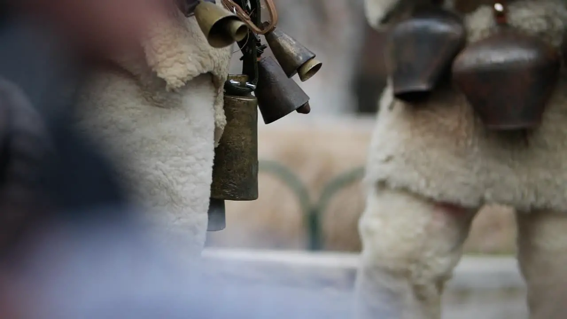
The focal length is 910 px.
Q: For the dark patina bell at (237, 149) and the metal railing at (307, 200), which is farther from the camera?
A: That's the metal railing.
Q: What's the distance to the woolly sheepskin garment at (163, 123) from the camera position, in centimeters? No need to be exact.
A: It's about 166 cm away.
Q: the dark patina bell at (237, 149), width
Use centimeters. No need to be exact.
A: Around 8 cm across.
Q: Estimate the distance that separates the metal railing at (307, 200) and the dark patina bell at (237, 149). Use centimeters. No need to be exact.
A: That's roughly 190 cm.
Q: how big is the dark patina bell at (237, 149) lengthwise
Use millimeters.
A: I'd guess 246 mm.
